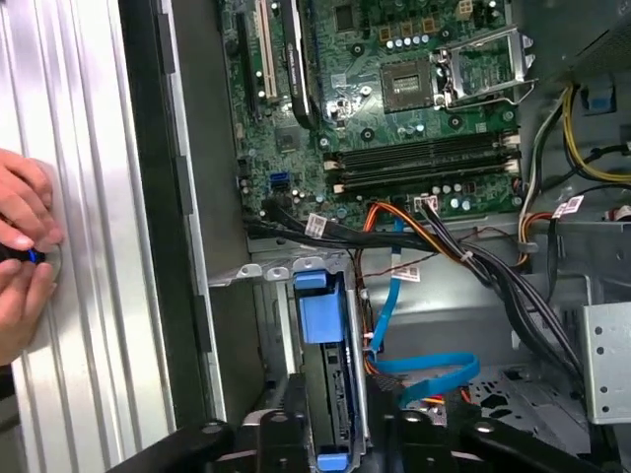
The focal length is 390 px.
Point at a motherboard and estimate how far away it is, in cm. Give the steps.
Location: (356, 112)
Edges: (233, 113), (516, 113)
Size in the image = 516 − 233 = 283 px
Real size ≈ 24.8 cm
Depth = focal length × real size / size in the image = 390 × 24.8 / 283 = 34.2 cm
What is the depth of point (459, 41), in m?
0.329
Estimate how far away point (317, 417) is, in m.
0.226
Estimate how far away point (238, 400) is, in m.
0.291
